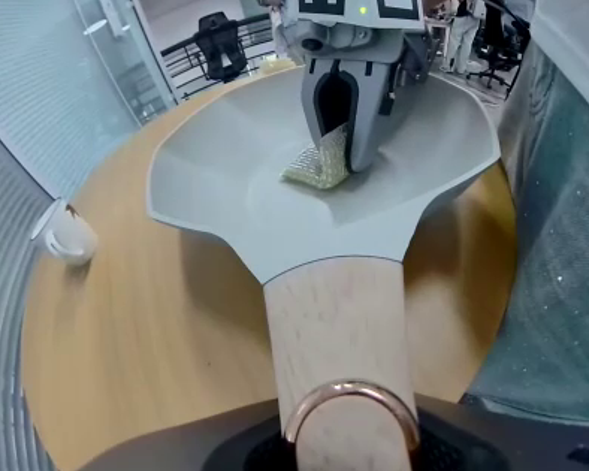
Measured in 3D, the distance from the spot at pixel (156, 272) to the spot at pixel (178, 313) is 2.8 inches.
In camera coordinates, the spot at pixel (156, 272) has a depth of 9.7 inches.
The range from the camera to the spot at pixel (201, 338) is 7.1 inches.
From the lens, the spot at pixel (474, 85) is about 87.8 inches away.
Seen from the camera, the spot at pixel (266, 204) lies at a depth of 9.7 inches.
